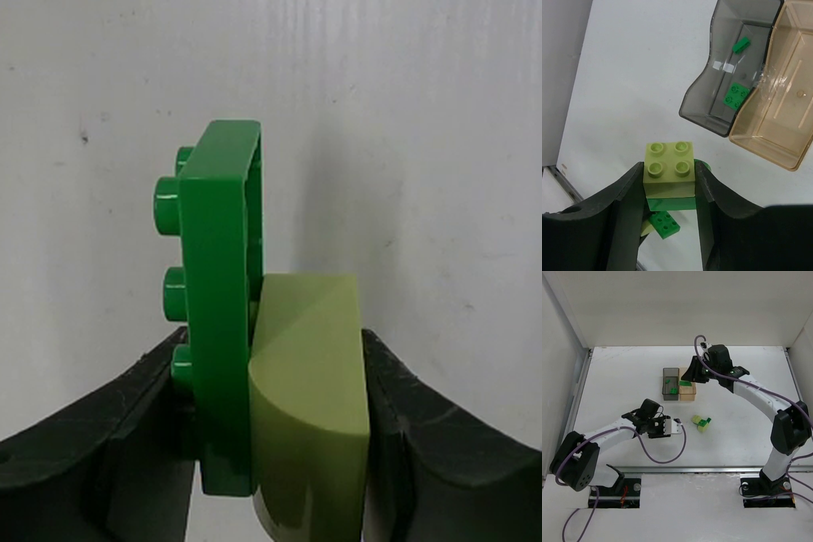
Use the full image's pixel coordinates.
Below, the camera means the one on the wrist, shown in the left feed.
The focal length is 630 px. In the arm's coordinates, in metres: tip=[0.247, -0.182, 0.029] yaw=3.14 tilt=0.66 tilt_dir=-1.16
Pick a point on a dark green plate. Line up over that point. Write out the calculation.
Dark green plate: pixel (226, 298)
Where the gripper would land: (296, 314)
Offset right in the image ≈ 0.009 m, ignoring height (the point only appears left of the landing spot because of the viewpoint)
Offset up in the image ≈ 0.026 m
Image right, in the arm's axes = (cos(yaw), sin(yaw)) = (cos(3.14), sin(3.14)) = (-1.000, 0.002)
Image up, in the arm's axes = (-sin(yaw), cos(yaw)) = (-0.002, -1.000)
Move = offset right × image right + offset up × image up = 0.009 × (-1.000, 0.002) + 0.026 × (-0.002, -1.000) = (-0.009, -0.026) m
New position = tip + move = (0.247, -0.182) + (-0.009, -0.026) = (0.238, -0.208) m
Distance to move = √((-0.009)² + (-0.026)²) = 0.028 m
Lined up before moving (within 0.02 m)? 0.028 ≥ 0.02, so no
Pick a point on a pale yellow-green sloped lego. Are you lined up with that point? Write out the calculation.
Pale yellow-green sloped lego: pixel (307, 424)
Where the gripper would land: (296, 314)
Offset right in the image ≈ 0.024 m
Offset up in the image ≈ 0.011 m, ignoring height (the point only appears below the landing spot because of the viewpoint)
Image right, in the arm's axes = (cos(yaw), sin(yaw)) = (cos(3.14), sin(3.14)) = (-1.000, 0.002)
Image up, in the arm's axes = (-sin(yaw), cos(yaw)) = (-0.002, -1.000)
Move = offset right × image right + offset up × image up = 0.024 × (-1.000, 0.002) + 0.011 × (-0.002, -1.000) = (-0.024, -0.011) m
New position = tip + move = (0.247, -0.182) + (-0.024, -0.011) = (0.223, -0.193) m
Distance to move = √((-0.024)² + (-0.011)²) = 0.026 m
Lined up (within 0.02 m)? 0.026 ≥ 0.02, so no
